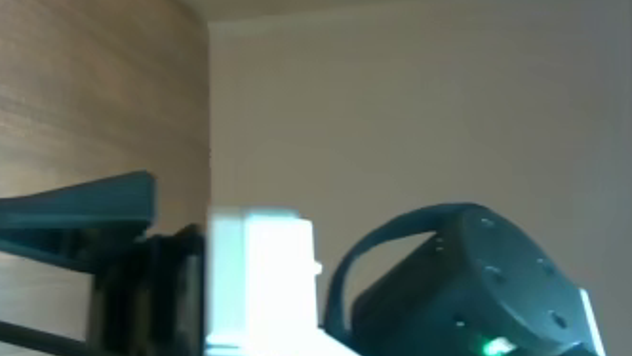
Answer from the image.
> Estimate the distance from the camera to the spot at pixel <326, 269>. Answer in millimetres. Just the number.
1045
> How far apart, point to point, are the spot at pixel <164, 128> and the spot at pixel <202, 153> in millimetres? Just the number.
160
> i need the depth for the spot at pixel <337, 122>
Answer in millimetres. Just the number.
1052
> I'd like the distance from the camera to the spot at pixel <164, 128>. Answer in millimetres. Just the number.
916
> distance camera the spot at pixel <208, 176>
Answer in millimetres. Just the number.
1088
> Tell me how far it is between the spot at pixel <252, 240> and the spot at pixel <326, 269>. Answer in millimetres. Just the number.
901
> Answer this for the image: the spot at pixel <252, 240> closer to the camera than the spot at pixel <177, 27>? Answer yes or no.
yes
